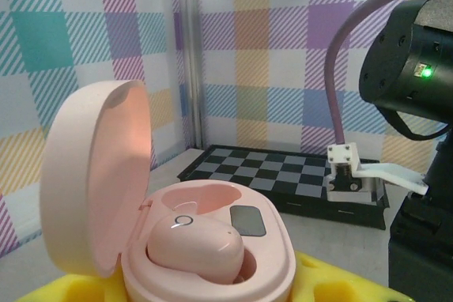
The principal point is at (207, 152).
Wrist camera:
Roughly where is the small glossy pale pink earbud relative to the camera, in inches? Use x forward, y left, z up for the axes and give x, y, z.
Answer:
(2.4, 0.0, -0.7)
